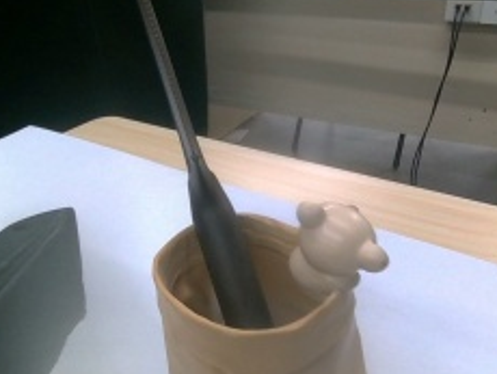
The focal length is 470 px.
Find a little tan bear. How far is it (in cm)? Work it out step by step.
Position in the image: (338, 249)
Endpoints: (309, 205), (350, 288)
Apparent size = √((350 - 309)² + (288 - 205)²) = 93 px
True size ≈ 3.3 cm
Depth = focal length × true size / apparent size = 470 × 3.3 / 93 = 16.7 cm
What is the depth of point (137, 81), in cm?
141.2
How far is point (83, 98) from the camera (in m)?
1.476
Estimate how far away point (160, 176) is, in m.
0.405
